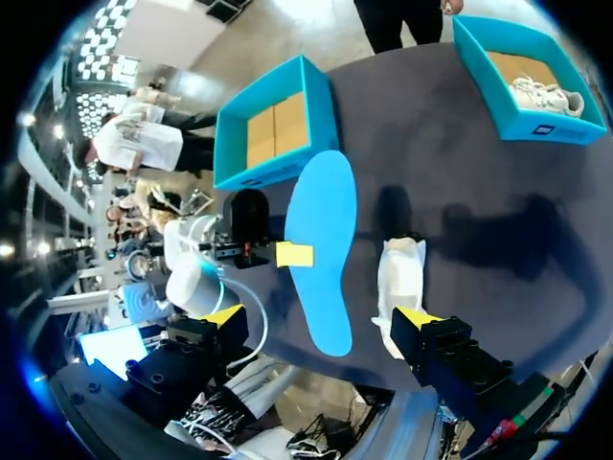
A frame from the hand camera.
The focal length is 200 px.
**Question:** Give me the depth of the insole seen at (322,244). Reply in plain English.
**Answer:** The z-distance from the camera to the insole seen at (322,244) is 0.207 meters.

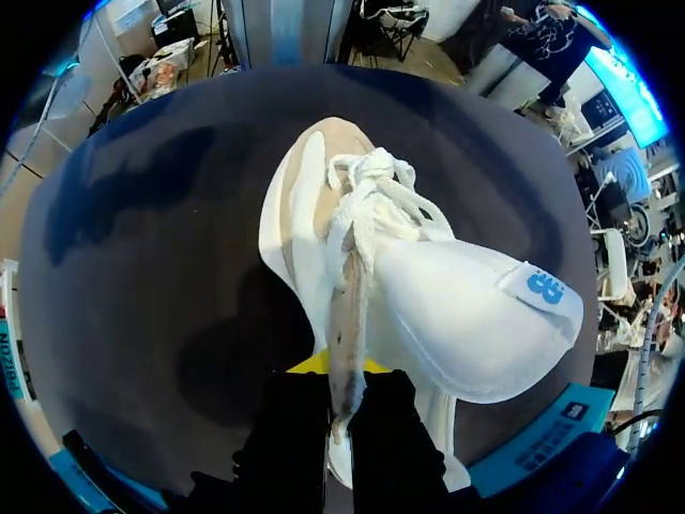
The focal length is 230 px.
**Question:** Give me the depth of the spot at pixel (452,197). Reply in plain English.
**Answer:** The z-distance from the camera to the spot at pixel (452,197) is 0.241 meters.

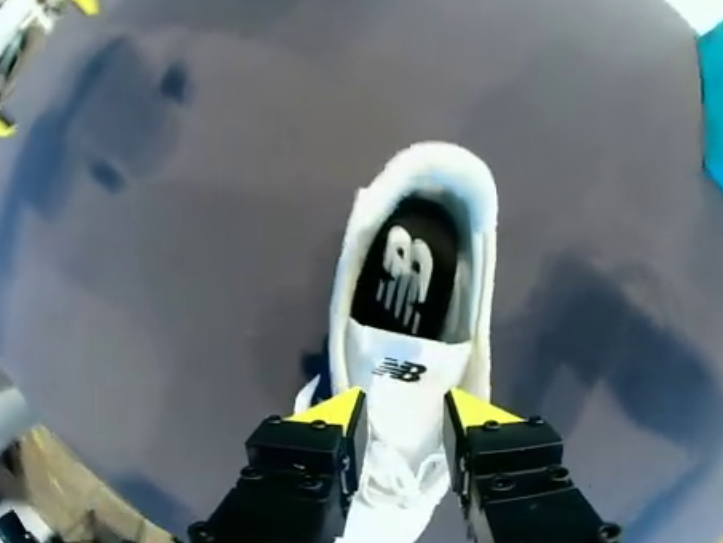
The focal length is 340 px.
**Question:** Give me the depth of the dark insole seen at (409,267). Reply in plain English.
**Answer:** The z-distance from the camera to the dark insole seen at (409,267) is 0.196 meters.

